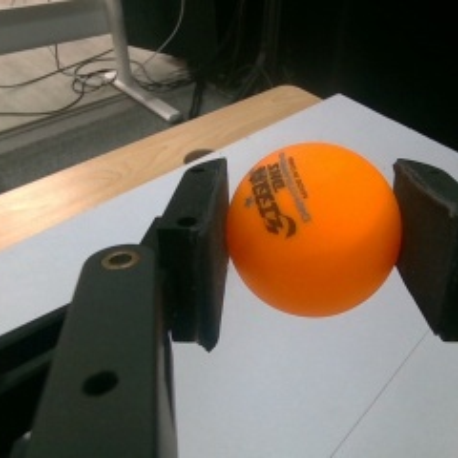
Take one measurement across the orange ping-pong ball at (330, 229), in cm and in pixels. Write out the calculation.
True span ≈ 4.2 cm
Endpoints: (228, 229), (399, 229)
Span in the image = 399 - 228 = 171 px
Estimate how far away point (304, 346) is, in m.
0.31
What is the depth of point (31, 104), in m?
1.82
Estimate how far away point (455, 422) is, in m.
0.28
